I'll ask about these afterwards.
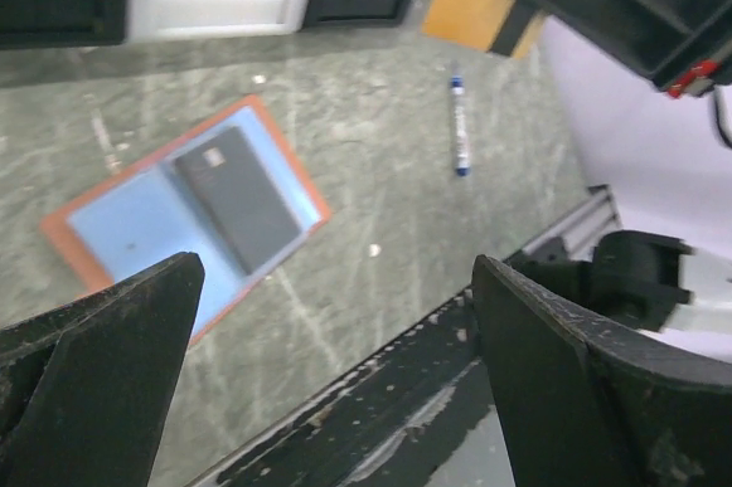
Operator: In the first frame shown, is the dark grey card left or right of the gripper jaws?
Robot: Left
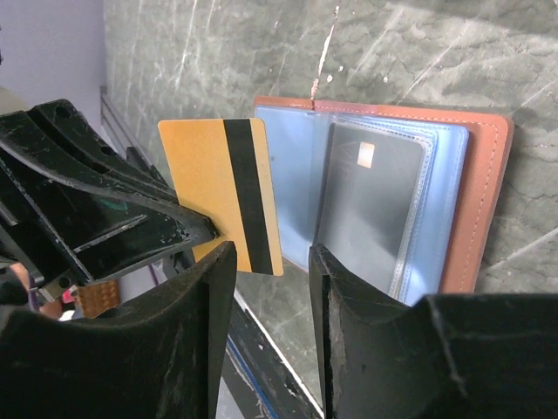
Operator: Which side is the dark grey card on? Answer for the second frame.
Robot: Right
